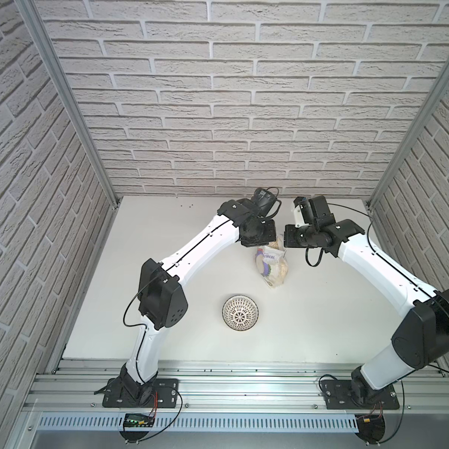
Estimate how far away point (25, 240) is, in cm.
72.2
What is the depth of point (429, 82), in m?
0.865
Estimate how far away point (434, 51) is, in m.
0.799
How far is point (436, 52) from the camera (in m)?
0.803
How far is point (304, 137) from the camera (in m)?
1.019
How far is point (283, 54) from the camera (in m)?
0.801
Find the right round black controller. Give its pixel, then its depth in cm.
(371, 427), 70.2 cm
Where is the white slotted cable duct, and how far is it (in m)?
(112, 422), 0.710 m
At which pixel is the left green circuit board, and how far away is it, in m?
(130, 420), 0.733 m
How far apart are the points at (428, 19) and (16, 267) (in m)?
1.278
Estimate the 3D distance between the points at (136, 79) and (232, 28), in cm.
33.3
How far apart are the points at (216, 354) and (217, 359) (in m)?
0.017
